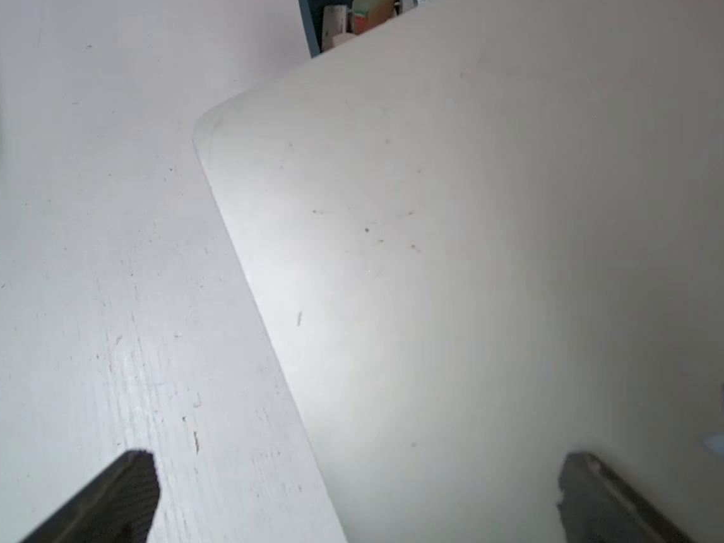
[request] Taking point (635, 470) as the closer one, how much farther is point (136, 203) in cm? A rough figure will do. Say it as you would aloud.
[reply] Seventeen centimetres
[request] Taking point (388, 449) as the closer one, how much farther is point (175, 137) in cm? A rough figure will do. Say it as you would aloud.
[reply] Eighteen centimetres
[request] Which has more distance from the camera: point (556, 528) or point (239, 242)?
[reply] Point (239, 242)
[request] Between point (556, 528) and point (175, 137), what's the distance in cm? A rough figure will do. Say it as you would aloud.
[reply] Twenty-nine centimetres
